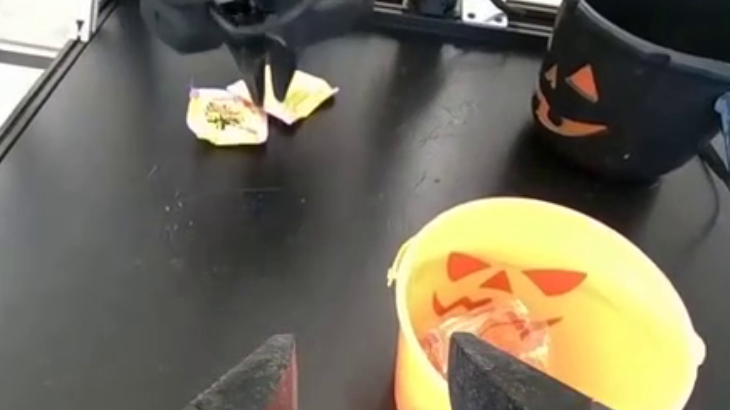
Measured side to side, is the yellow candy wrapper located at (227, 120) larger than 40 millimeters?
[A] No [B] Yes
[B]
How do the orange pumpkin-faced cup located at (511, 252) and the yellow candy wrapper located at (227, 120) compare, which is closer to the camera?
[A] the yellow candy wrapper [B] the orange pumpkin-faced cup
[B]
